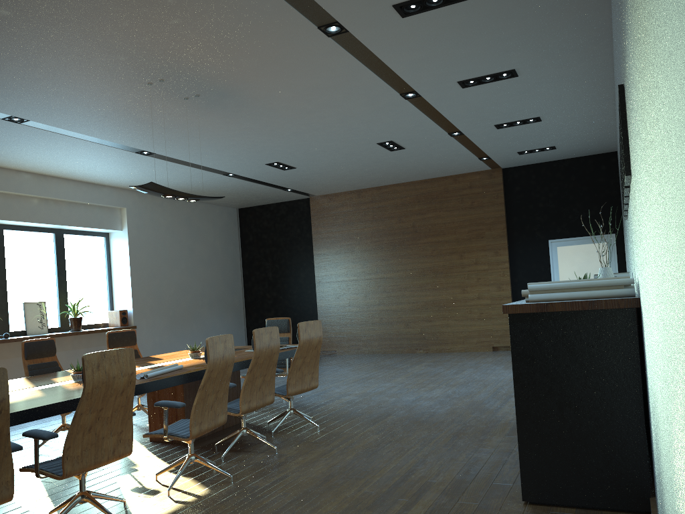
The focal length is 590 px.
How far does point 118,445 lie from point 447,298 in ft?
30.9

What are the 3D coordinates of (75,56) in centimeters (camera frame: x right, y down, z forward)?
(-244, -209, 543)

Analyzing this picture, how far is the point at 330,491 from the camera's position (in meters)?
4.14

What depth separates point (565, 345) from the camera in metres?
3.53

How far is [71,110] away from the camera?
22.5ft

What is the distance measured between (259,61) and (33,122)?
325 cm

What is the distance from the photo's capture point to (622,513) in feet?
11.2

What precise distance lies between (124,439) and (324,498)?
139 cm

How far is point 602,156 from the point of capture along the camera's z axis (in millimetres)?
11293

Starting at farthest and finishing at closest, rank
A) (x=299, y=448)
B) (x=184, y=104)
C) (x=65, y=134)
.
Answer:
(x=65, y=134) → (x=184, y=104) → (x=299, y=448)

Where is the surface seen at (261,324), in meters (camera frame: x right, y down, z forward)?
(-2.01, 1.00, 14.63)

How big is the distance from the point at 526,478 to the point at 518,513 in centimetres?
22

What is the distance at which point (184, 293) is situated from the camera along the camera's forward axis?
12.9 m

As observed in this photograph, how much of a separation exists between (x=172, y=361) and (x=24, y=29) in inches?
130

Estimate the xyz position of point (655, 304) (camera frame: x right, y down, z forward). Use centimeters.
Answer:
(90, 6, 170)

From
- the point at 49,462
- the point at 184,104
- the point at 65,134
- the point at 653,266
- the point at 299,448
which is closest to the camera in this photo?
the point at 653,266

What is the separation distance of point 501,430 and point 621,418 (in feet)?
7.31

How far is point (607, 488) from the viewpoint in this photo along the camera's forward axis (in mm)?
3438

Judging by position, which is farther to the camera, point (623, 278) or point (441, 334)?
point (441, 334)

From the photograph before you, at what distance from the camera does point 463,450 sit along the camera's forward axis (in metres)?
4.96

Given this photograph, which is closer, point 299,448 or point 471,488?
point 471,488

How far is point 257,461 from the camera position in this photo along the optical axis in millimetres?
5050

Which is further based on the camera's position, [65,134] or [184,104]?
[65,134]
